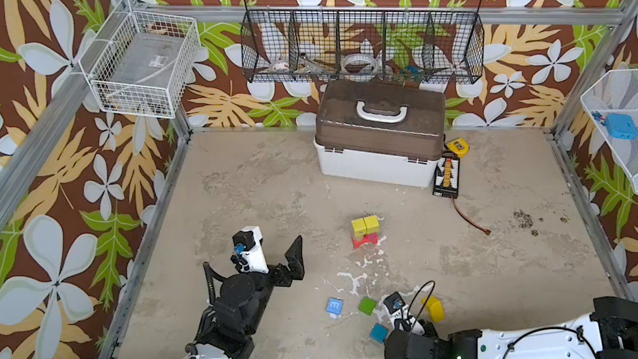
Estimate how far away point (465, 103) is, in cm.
119.0
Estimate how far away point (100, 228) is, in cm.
85.5
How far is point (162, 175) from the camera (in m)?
1.14
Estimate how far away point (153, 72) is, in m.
0.84
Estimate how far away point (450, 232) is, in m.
1.00
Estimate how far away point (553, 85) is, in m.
1.14
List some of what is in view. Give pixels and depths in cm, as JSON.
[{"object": "blue letter cube", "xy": [334, 304], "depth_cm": 87.0}, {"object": "red wood block", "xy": [367, 238], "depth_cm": 95.5}, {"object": "yellow-green small cube", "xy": [372, 223], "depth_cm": 91.9}, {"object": "black battery pack", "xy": [445, 174], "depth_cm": 109.5}, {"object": "black wire basket", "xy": [294, 38], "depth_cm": 98.3}, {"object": "brown lid storage box", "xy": [388, 133], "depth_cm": 93.5}]
